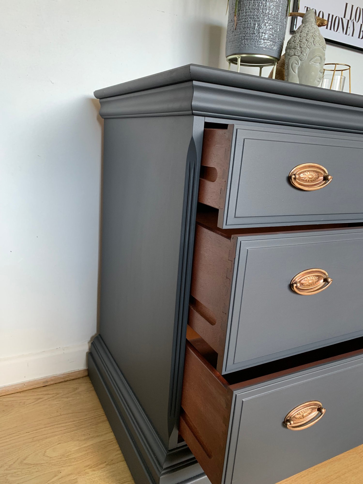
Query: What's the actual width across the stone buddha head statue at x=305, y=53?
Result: The span of the stone buddha head statue at x=305, y=53 from edge to edge is 9 centimetres.
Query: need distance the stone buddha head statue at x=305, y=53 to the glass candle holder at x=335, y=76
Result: The segment joining the stone buddha head statue at x=305, y=53 and the glass candle holder at x=335, y=76 has a length of 18 centimetres.
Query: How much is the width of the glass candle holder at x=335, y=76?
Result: The physical width of the glass candle holder at x=335, y=76 comes out to 10 centimetres.
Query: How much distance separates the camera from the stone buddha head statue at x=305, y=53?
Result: The depth of the stone buddha head statue at x=305, y=53 is 120 centimetres.
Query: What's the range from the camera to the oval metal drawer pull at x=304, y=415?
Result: The oval metal drawer pull at x=304, y=415 is at a depth of 101 centimetres.
